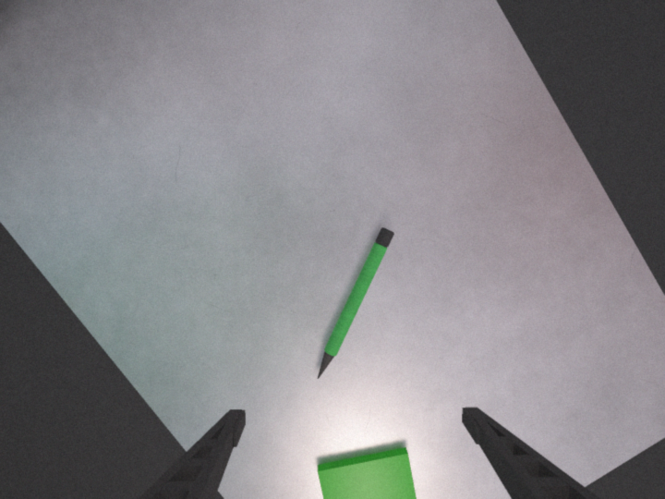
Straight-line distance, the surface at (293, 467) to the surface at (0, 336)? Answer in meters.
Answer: I get 0.230 meters.
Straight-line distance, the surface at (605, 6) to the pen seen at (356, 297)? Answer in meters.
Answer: I get 0.254 meters.
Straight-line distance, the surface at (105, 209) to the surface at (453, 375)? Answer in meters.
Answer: I get 0.273 meters.
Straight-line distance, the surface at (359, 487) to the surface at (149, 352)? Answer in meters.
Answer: I get 0.184 meters.
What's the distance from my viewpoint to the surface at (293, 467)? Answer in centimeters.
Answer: Close to 28.4 centimeters.
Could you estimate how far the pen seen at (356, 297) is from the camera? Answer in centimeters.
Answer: Roughly 25.9 centimeters.
